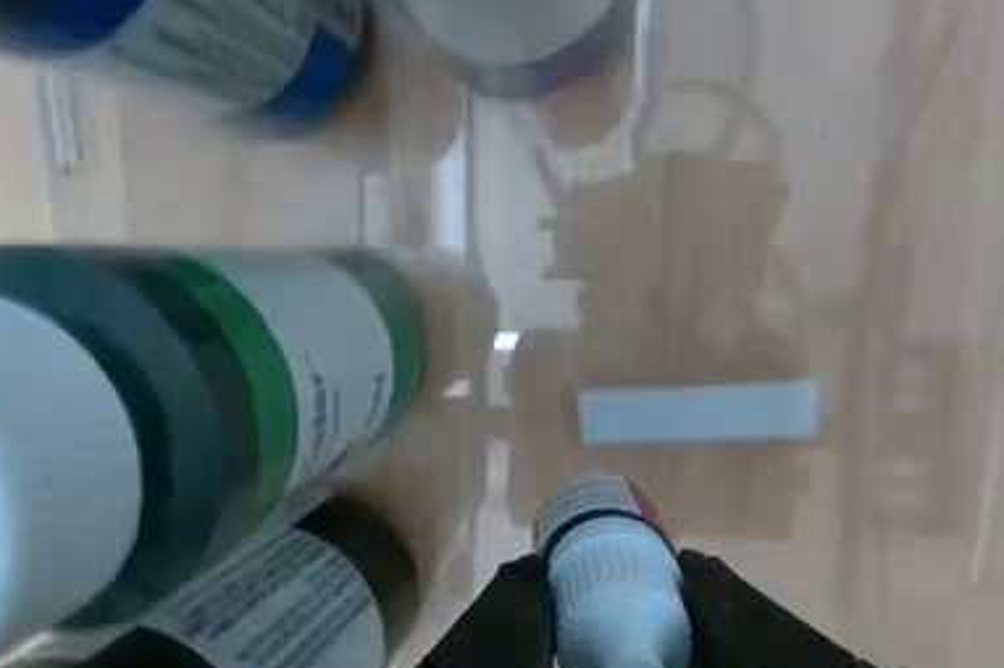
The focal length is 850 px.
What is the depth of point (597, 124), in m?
0.127
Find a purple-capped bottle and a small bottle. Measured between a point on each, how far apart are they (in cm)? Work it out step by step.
Purple-capped bottle: at (524, 14), depth: about 12.0 cm
Small bottle: at (600, 537), depth: about 10.0 cm
Gap in the image plane: about 7.2 cm
Depth gap = 12.0 - 10.0 = 2.0 cm
Total distance = sqrt(gap in the image plane^2 + depth gap^2) = sqrt(7.2^2 + 2.0^2) = 7.5 cm
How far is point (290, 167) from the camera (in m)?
0.132
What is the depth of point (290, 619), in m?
0.118
